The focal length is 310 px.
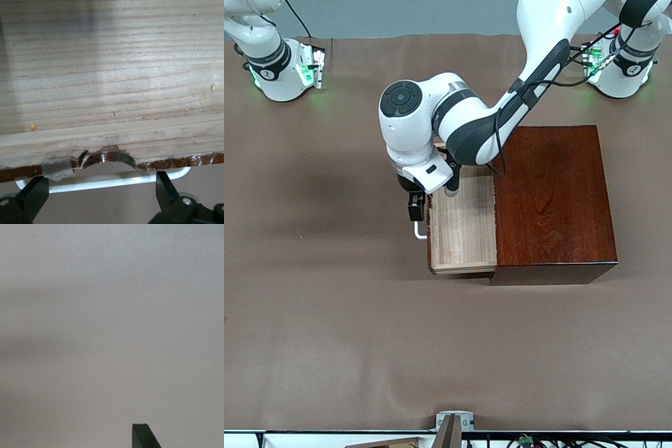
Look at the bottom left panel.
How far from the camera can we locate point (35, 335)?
537mm

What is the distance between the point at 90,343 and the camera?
1.816 feet

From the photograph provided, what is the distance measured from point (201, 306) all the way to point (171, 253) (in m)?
0.104

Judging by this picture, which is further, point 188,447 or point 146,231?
point 188,447

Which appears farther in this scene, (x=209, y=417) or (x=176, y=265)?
(x=209, y=417)

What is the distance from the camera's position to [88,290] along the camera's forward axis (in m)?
0.529

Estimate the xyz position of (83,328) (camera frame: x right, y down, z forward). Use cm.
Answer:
(-5.0, -1.3, 54.5)

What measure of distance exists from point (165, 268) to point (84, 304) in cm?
14.8

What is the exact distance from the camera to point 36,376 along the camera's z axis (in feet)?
1.825

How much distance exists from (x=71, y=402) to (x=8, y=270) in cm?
26.2

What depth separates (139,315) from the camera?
55.1 centimetres

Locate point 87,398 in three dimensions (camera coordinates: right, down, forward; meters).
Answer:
(-0.047, 0.113, 0.578)

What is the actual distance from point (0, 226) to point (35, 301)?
0.453 ft

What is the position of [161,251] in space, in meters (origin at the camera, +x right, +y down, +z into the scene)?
(0.081, -0.140, 0.529)

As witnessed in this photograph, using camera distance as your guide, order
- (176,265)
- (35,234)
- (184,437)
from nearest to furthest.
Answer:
1. (35,234)
2. (176,265)
3. (184,437)

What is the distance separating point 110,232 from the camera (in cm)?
51.0

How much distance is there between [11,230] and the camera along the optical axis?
1.601ft

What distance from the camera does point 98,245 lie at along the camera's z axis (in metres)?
0.513

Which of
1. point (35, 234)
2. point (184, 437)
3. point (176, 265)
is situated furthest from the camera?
point (184, 437)

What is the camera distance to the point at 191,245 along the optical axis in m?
0.532

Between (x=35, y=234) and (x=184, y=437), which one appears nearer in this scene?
(x=35, y=234)

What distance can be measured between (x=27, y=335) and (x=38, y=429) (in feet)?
0.602

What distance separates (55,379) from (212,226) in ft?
1.215
